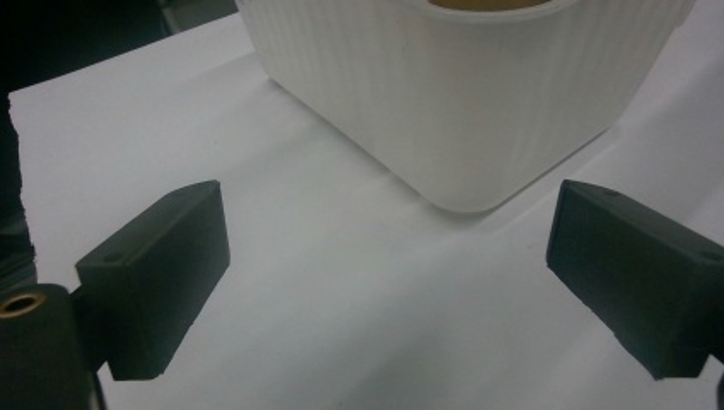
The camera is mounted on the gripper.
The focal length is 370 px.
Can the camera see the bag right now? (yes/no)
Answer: No
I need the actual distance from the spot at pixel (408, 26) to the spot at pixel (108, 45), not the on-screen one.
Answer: 1.53 m
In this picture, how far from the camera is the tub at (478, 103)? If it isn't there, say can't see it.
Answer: 0.12 m
